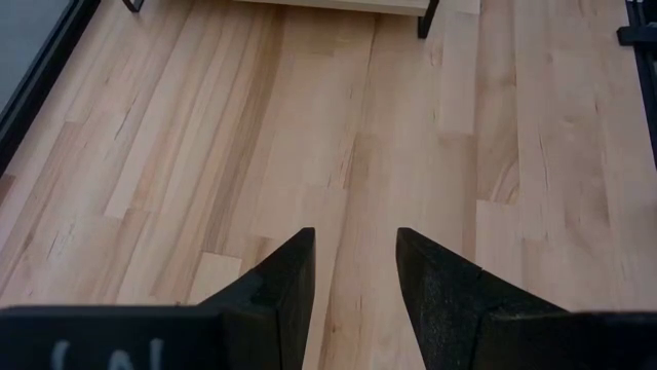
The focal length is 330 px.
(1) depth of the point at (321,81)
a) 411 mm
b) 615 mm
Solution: a
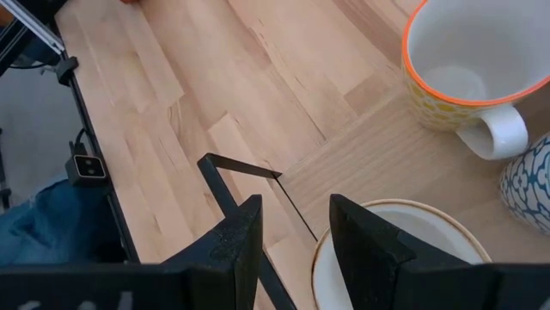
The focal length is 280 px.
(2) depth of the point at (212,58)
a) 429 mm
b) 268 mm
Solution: a
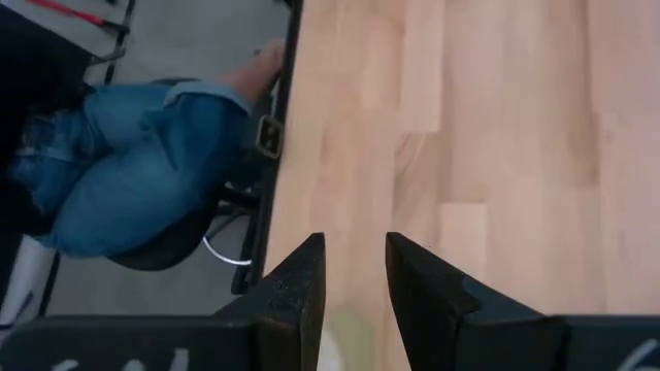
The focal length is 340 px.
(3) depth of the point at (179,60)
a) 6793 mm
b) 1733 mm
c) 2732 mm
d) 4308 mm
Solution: b
